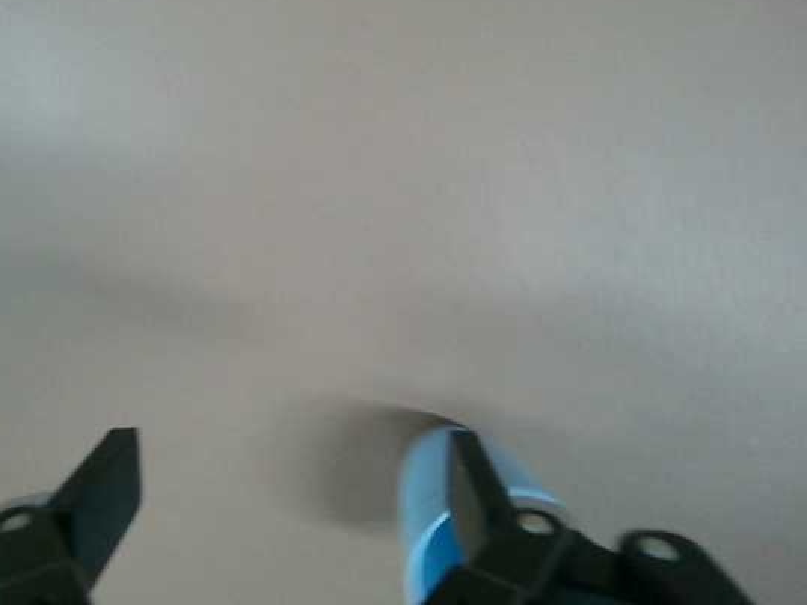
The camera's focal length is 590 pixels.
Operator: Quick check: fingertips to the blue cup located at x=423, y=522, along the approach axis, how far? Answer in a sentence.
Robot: Along the gripper's pointing direction, the blue cup located at x=423, y=522 lies ahead of the fingertips by 7.8 cm.
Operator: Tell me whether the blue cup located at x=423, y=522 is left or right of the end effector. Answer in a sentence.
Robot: Relative to my fingers, the blue cup located at x=423, y=522 is on my right.
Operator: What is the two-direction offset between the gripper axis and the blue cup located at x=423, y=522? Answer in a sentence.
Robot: The gripper should go 5.0 cm to the right and 6.1 cm down.
